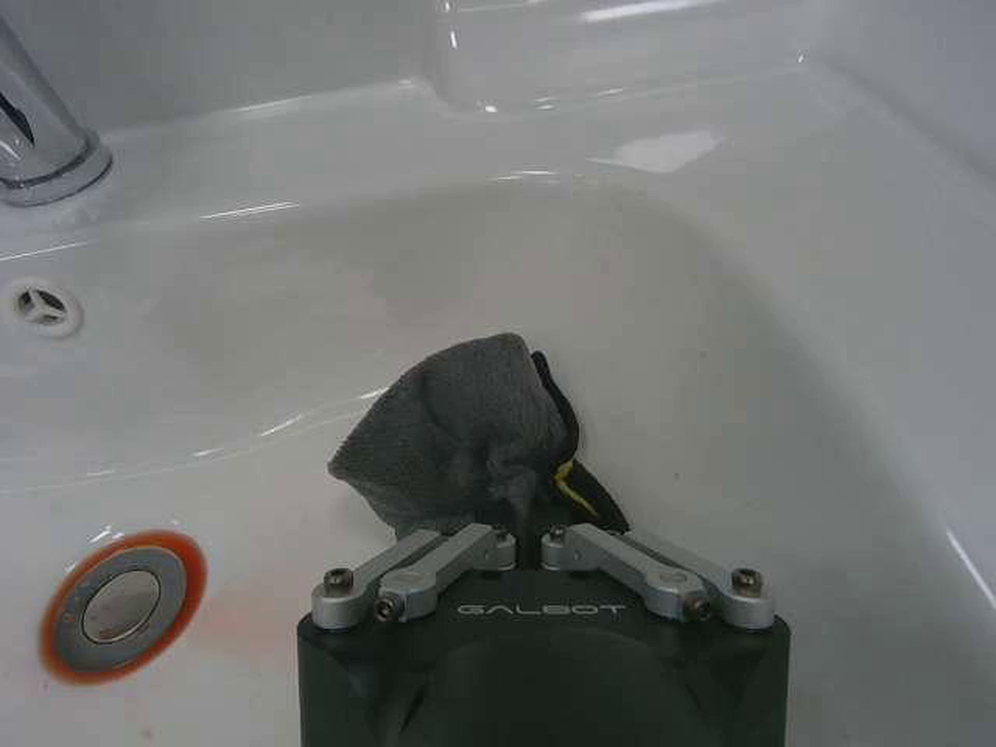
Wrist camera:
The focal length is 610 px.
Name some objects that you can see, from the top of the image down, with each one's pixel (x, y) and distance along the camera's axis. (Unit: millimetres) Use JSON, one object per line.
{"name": "chrome faucet", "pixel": [45, 156], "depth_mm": 268}
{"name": "metal sink drain", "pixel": [42, 307], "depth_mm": 263}
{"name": "metal sink drain", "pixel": [122, 606], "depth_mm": 276}

